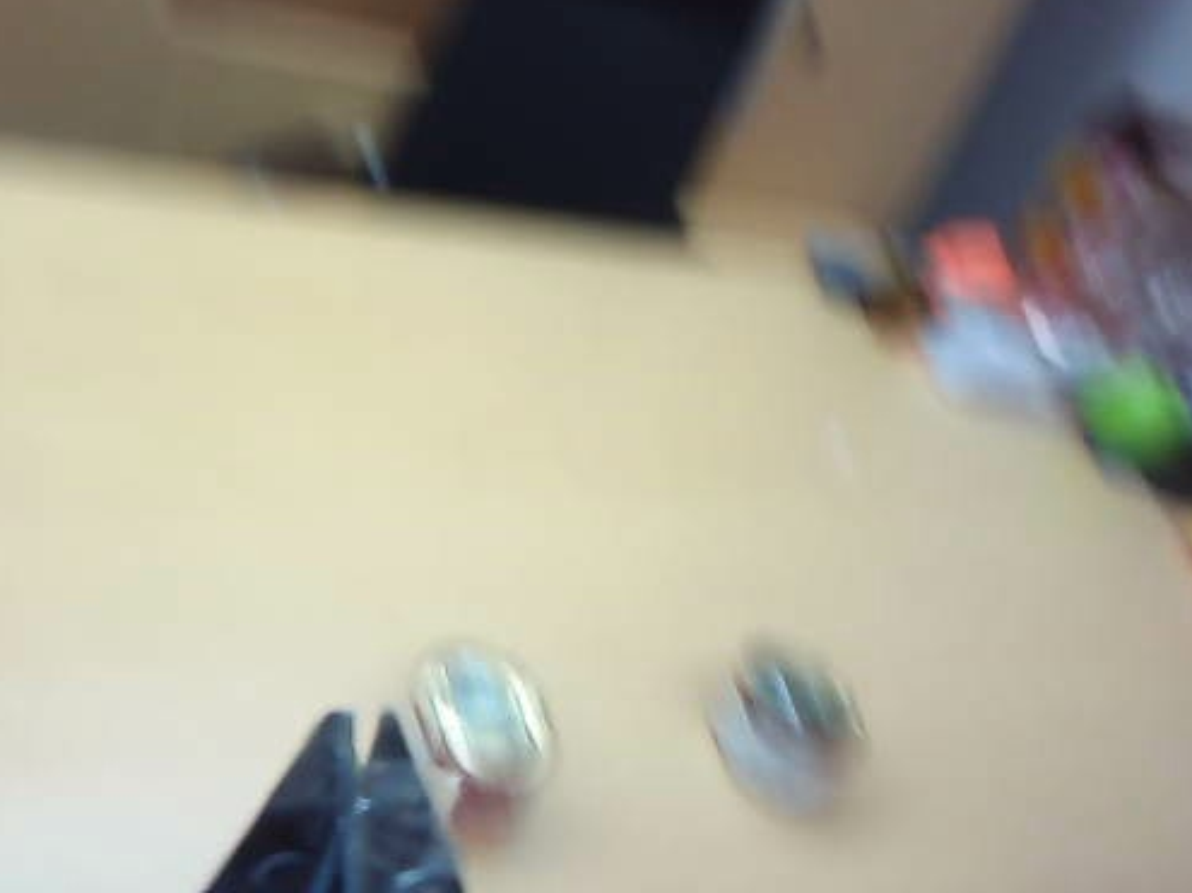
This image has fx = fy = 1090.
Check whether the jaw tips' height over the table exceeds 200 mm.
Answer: Yes.
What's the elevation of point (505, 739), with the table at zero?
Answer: 39 mm.
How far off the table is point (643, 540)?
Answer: 0 mm.
